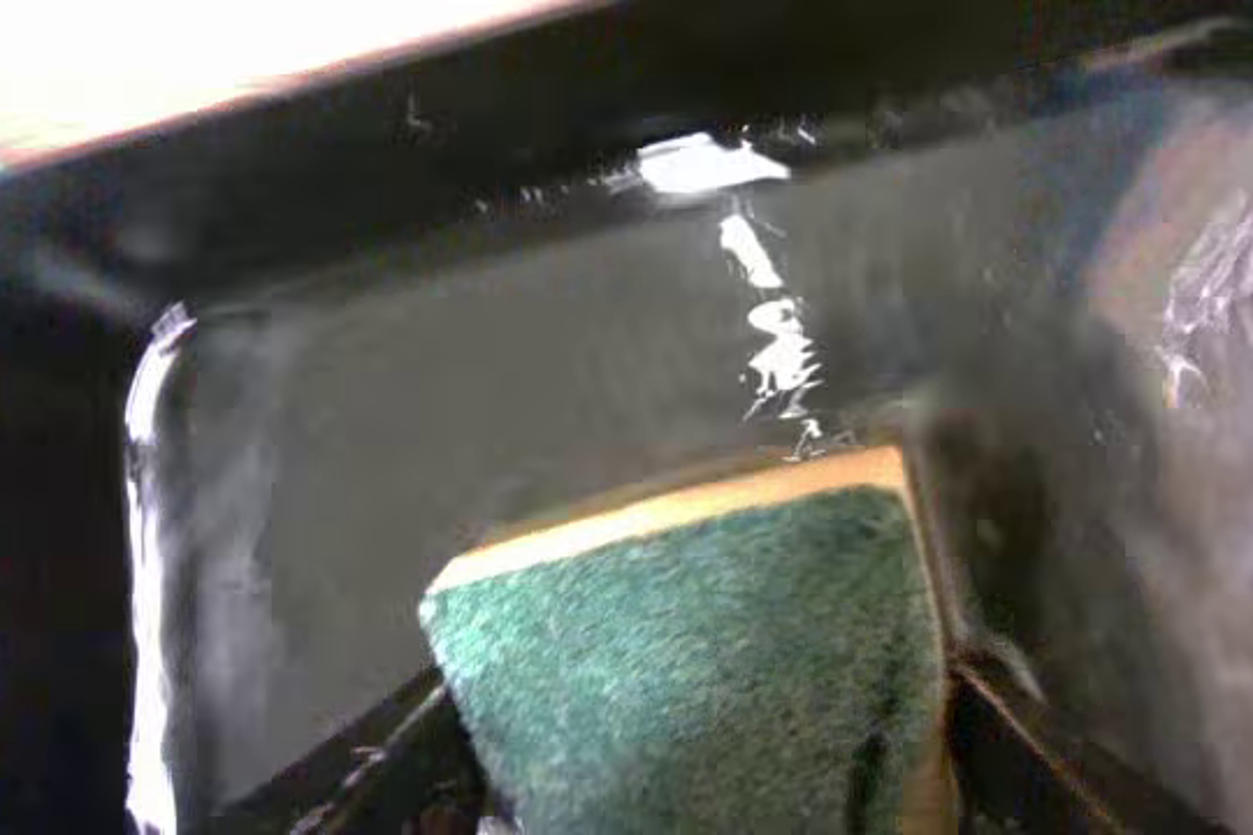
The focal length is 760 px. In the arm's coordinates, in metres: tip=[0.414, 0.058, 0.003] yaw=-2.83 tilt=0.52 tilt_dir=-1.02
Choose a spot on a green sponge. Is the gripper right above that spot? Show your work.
Green sponge: pixel (697, 627)
Spot straight below the gripper: (708, 690)
Gap right in the picture ~ 0.001 m
Gap up in the picture ~ 0.011 m
Picture right, in the arm's axes = (cos(yaw), sin(yaw)) = (cos(-2.83), sin(-2.83)) = (-0.952, -0.307)
Picture up, in the arm's axes = (-sin(yaw), cos(yaw)) = (0.307, -0.952)
Move = gap right * picture right + gap up * picture up = 0.001 * (-0.952, -0.307) + 0.011 * (0.307, -0.952) = (0.002, -0.011) m
Target = tip + move = (0.414, 0.058) + (0.002, -0.011) = (0.416, 0.047) m
Distance to move = sqrt(0.002**2 + (-0.011)**2) = 0.011 m
Lined up (within 0.02 m)? 0.011 < 0.02, so yes
